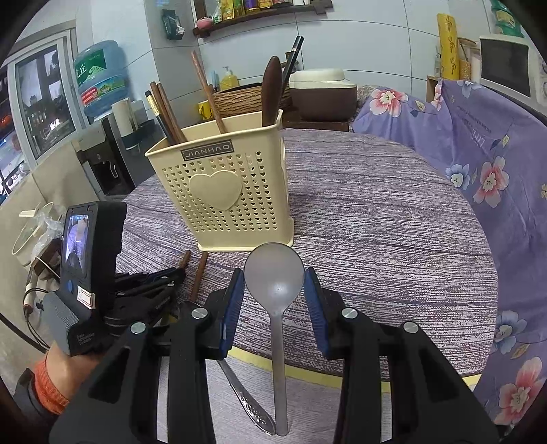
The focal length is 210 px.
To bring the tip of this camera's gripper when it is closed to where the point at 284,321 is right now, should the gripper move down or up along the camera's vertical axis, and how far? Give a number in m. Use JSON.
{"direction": "down", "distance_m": 0.063}

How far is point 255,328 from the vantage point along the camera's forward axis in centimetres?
18.8

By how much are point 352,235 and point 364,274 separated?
0.195ft

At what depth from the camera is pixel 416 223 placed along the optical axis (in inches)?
9.77

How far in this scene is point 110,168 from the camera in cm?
79.1

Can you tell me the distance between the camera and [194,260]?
0.881 ft

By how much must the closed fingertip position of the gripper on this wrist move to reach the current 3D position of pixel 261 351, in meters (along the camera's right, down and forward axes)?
(-0.013, 0.087, 0.040)

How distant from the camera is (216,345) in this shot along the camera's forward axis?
0.203ft

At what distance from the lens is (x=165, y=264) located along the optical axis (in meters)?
0.27

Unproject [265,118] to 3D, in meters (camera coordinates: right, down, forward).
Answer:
(-0.007, -0.083, 0.156)

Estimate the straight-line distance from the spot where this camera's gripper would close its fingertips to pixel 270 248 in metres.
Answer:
0.02

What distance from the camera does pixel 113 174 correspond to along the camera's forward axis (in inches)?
32.30

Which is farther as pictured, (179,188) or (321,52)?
(321,52)

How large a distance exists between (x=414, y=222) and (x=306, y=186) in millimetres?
188

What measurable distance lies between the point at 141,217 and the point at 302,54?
1.06 metres

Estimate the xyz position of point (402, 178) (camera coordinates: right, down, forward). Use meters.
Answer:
(0.236, -0.076, 0.329)

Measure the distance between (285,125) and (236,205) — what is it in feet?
1.89

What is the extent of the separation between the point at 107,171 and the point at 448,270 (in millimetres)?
1291

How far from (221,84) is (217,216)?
1.10m

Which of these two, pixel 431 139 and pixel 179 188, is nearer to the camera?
pixel 179 188

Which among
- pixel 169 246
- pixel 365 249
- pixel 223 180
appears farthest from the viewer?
pixel 169 246

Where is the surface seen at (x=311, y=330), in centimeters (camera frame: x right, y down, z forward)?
(3.5, 10.4, 17.8)

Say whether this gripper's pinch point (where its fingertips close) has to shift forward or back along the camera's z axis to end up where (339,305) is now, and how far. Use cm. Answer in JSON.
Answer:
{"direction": "back", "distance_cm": 4.7}

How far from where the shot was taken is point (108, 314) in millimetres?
103

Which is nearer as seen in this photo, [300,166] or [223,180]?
[223,180]

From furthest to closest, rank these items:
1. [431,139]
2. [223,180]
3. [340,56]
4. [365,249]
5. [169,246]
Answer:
[340,56], [431,139], [169,246], [365,249], [223,180]

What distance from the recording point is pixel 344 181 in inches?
13.75
